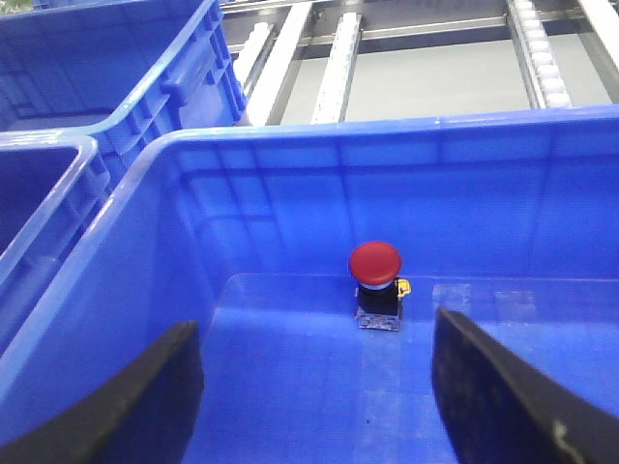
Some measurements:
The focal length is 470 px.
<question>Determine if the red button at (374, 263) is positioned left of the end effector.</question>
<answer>no</answer>
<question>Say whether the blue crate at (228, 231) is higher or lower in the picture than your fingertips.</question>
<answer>In the picture, the blue crate at (228, 231) appears higher than the fingertips.</answer>
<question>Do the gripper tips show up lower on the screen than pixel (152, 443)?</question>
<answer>No.</answer>
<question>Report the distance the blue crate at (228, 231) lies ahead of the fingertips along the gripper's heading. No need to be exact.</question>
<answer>28 cm forward.</answer>
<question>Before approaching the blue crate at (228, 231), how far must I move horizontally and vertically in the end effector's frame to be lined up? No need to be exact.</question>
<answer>Go 7 cm to the left and 8 cm down.</answer>
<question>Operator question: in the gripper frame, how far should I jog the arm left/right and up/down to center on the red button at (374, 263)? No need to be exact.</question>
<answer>To center the red button at (374, 263) on the tool axis, the gripper moves 5 cm to the right and 7 cm down.</answer>
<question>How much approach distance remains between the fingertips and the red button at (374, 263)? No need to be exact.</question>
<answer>21 cm along the approach axis.</answer>
